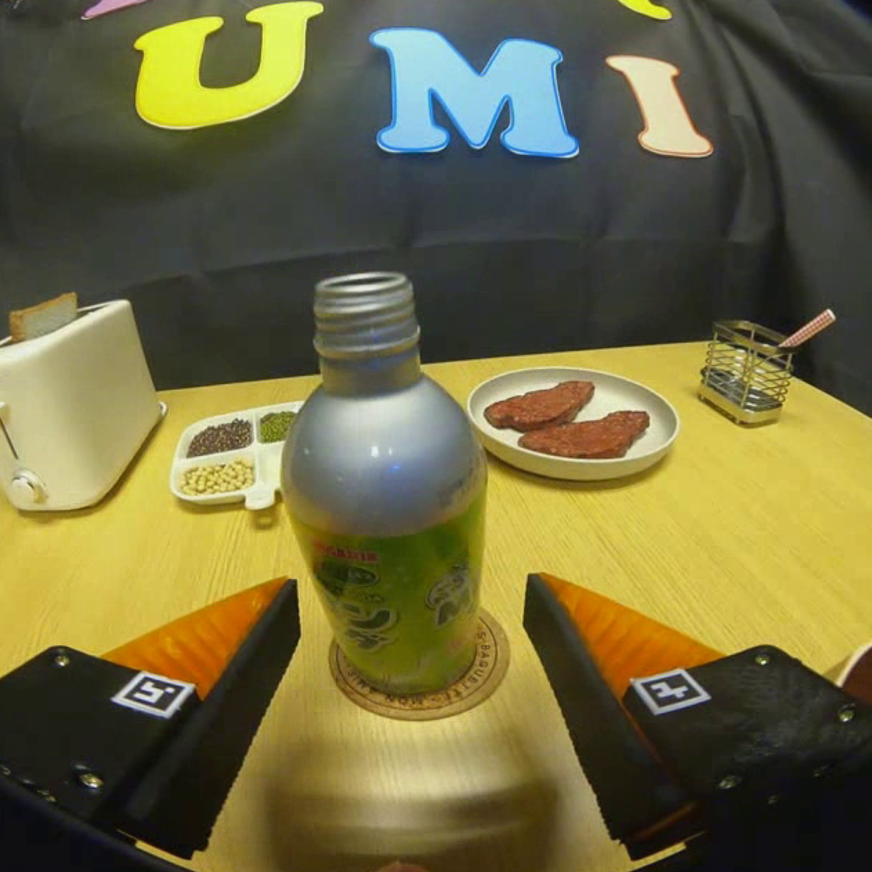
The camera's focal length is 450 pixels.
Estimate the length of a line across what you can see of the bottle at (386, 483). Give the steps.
Physical span ≈ 5.4 cm
Edges: (291, 515), (483, 452)
Apparent span = √((483 − 291)² + (515 − 452)²) = 202 px
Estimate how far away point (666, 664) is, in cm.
8.1
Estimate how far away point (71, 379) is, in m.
0.276
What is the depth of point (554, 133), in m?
0.587
